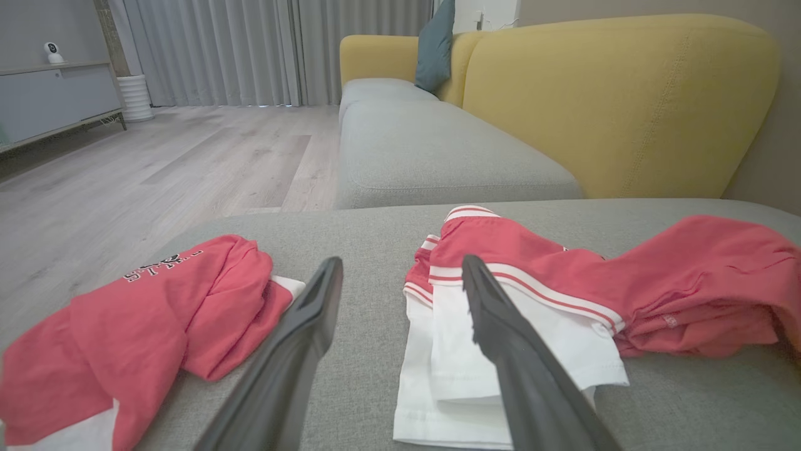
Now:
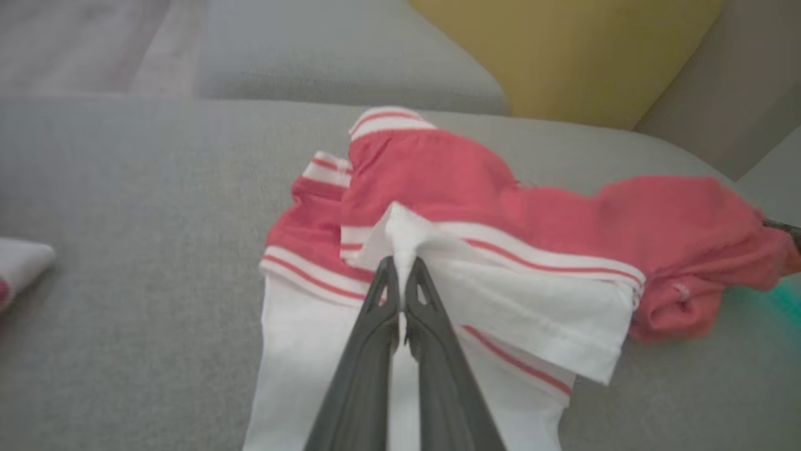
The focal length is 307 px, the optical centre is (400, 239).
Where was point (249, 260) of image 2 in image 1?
[395, 292]
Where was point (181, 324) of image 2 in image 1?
[365, 320]
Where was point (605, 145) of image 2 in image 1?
[669, 215]
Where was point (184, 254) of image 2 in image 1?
[362, 288]
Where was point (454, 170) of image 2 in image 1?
[513, 238]
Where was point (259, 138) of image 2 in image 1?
[392, 229]
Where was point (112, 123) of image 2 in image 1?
[313, 225]
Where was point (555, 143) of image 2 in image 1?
[614, 218]
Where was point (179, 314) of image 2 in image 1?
[364, 315]
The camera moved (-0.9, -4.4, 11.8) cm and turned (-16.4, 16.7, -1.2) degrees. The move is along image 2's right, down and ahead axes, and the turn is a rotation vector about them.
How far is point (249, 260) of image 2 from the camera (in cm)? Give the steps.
In image 1: (395, 292)
Lens distortion: small
With the camera's turn undone = (395, 292) rotated by (16.4, -16.7, 1.2) degrees = (302, 202)
Disparity in y = 202 − 260 = -58 px
Pixels from centre = 202 − 239 = -37 px
Depth = (focal length × move down − pixels from centre × move ahead) / disparity = (307 × (-4.4) − (-37) × 11.8) / (-58) = (-1350.8 − (-436.6)) / (-58) = -914.2 / (-58) = 15.8 cm
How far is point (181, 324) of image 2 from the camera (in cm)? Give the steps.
In image 1: (365, 320)
Lens distortion: small
With the camera's turn undone = (365, 320) rotated by (16.4, -16.7, 1.2) degrees = (270, 231)
Disparity in y = 231 − 324 = -93 px
Pixels from centre = 231 − 239 = -8 px
Depth = (focal length × move down − pixels from centre × move ahead) / disparity = (307 × (-4.4) − (-8) × 11.8) / (-93) = (-1350.8 − (-94.4)) / (-93) = -1256.4 / (-93) = 13.5 cm
